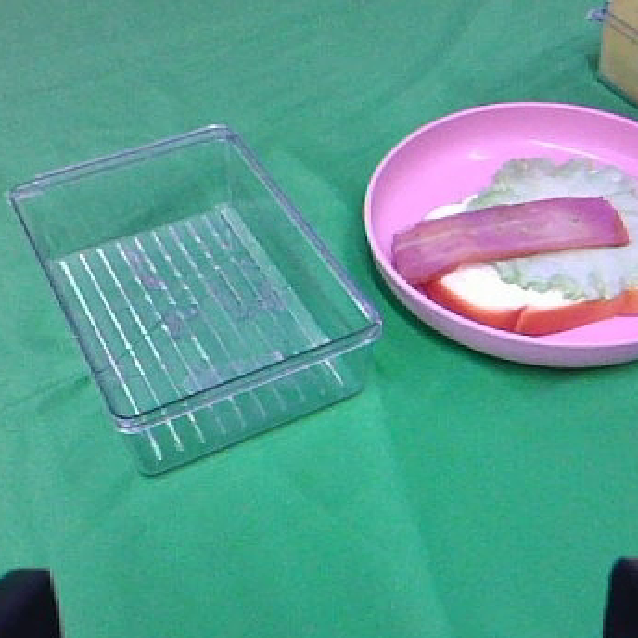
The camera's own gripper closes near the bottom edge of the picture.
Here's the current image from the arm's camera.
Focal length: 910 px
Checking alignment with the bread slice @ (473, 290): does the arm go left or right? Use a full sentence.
With the gripper as reference, the bread slice @ (473, 290) sits to the right.
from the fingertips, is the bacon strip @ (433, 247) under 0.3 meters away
no
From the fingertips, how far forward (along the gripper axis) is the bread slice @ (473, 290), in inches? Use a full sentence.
Along the tool axis, the bread slice @ (473, 290) sits beyond the tool tip by 14.5 inches.
